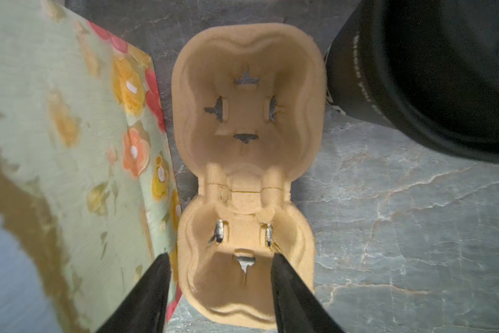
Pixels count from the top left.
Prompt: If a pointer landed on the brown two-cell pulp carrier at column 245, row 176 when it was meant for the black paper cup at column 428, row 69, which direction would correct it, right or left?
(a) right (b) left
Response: a

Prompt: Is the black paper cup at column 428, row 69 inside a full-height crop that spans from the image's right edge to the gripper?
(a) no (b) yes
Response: b

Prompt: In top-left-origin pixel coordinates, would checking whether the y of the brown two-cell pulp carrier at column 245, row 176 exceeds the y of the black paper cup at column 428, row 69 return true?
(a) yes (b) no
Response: a

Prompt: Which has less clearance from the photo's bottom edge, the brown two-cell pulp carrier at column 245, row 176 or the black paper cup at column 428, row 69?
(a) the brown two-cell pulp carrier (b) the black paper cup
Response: a

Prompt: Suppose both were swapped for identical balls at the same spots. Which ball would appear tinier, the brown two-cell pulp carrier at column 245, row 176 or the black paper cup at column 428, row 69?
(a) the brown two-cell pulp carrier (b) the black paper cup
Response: a

